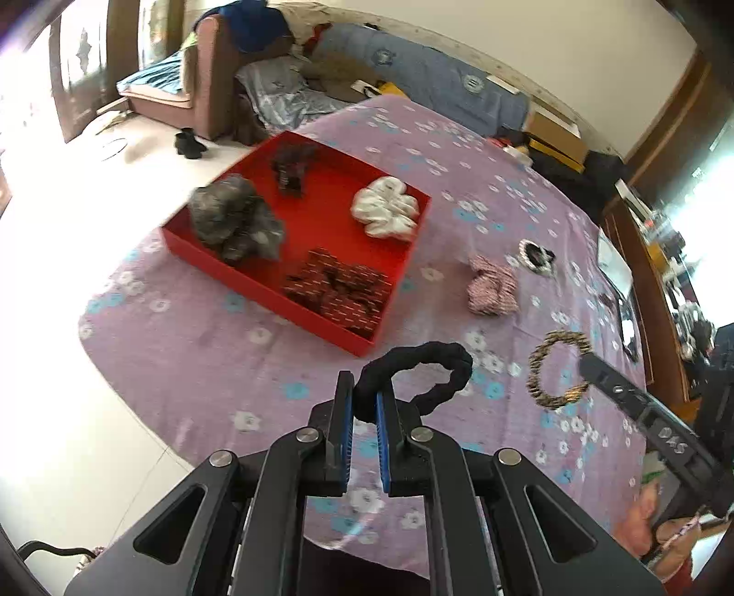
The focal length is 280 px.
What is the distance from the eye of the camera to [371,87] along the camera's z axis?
1266 millimetres

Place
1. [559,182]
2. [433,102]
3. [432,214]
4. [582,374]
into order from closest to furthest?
[582,374]
[432,214]
[559,182]
[433,102]

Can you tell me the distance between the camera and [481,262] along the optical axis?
1.073 feet

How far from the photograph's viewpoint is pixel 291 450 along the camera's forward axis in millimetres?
71

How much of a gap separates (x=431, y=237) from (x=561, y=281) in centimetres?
27.4

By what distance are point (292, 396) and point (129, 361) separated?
15.8cm

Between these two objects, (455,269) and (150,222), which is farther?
(150,222)

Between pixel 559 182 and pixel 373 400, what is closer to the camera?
pixel 373 400

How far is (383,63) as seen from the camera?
1.24 m

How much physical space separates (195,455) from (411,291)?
26.7 cm

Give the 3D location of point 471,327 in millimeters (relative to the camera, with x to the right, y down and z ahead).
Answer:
(122, 24, 309)

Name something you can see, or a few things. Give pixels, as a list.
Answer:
- shallow red tray [395, 294]

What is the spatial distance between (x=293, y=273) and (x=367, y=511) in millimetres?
229

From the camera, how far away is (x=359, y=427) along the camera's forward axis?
0.22 m

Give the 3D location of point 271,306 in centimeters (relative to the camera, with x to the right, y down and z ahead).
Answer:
(-8.3, 0.0, 24.1)

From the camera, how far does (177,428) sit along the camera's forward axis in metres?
0.18

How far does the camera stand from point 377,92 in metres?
1.27

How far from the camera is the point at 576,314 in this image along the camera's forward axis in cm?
38.9
